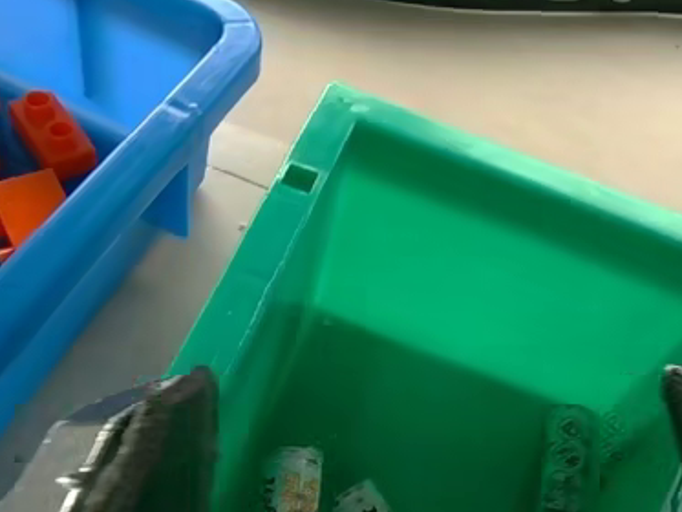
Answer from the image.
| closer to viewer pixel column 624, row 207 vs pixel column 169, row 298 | pixel column 624, row 207 |
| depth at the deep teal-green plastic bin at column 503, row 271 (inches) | 7.7 |
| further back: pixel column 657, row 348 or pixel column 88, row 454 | pixel column 657, row 348 |
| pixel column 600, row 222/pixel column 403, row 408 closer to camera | pixel column 600, row 222 |
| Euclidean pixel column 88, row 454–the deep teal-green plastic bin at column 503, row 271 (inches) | 5.7 |
